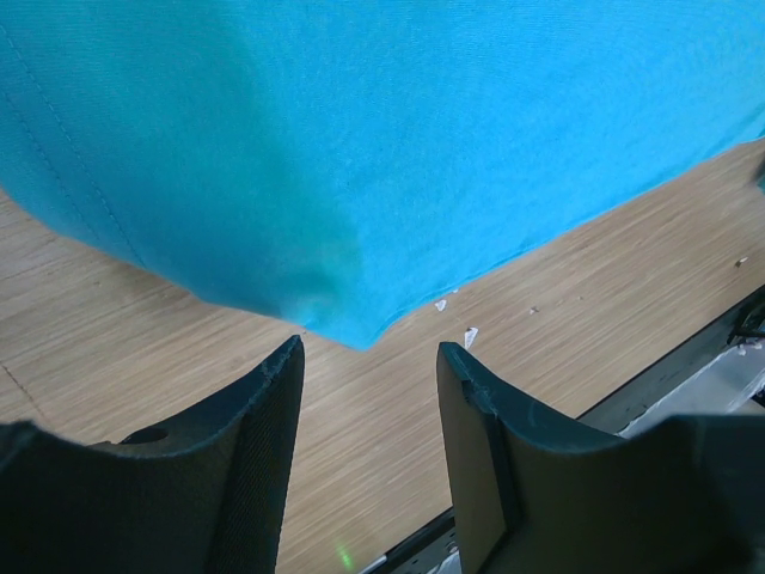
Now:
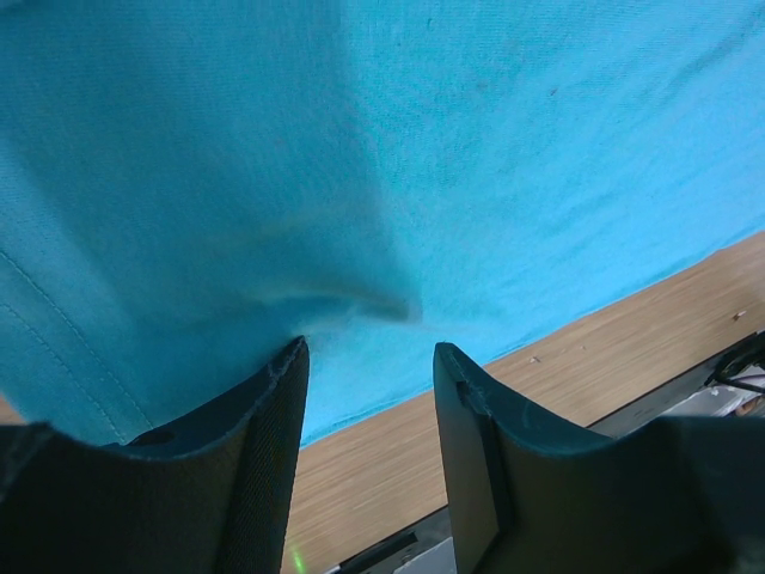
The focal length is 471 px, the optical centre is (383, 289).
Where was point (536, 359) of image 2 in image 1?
[535, 310]
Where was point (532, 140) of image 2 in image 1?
[474, 83]
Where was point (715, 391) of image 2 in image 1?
[742, 351]
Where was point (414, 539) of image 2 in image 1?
[453, 524]
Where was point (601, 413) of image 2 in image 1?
[621, 377]
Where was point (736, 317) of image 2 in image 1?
[739, 264]
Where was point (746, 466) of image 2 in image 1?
on the gripper
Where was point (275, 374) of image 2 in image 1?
on the gripper
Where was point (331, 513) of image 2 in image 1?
[365, 488]
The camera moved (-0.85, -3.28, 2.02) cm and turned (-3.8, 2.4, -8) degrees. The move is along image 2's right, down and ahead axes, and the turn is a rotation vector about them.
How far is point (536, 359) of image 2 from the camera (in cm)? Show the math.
In image 1: (535, 310)
Lens distortion: small
Without the rotation = (535, 310) rotated by (3.8, -2.4, 8) degrees = (511, 298)
Disparity in y = 298 - 359 = -61 px
Pixels from centre = 298 - 289 = 9 px
Depth = (focal length * move down - pixels from centre * move ahead) / disparity = (471 * (-3.28) - 9 * 2.02) / (-61) = (-1544.88 - 18.18) / (-61) = -1563.06 / (-61) = 25.6 cm
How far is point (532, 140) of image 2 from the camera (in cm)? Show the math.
In image 1: (474, 83)
Lens distortion: small
Without the rotation = (474, 83) rotated by (3.8, -2.4, 8) degrees = (487, 61)
Disparity in y = 61 - 140 = -79 px
Pixels from centre = 61 - 289 = -228 px
Depth = (focal length * move down - pixels from centre * move ahead) / disparity = (471 * (-3.28) - (-228) * 2.02) / (-79) = (-1544.88 - (-460.56)) / (-79) = -1084.32 / (-79) = 13.7 cm
